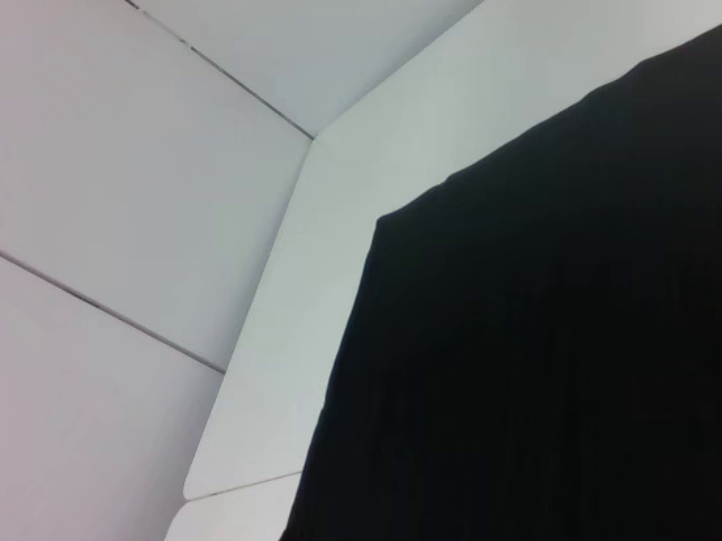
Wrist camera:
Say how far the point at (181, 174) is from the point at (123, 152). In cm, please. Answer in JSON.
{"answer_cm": 8.9}
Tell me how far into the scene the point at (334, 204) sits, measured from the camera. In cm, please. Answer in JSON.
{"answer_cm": 104.7}
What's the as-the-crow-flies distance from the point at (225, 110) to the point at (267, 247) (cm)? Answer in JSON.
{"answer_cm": 22.8}
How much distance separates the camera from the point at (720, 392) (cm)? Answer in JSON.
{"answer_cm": 41.3}
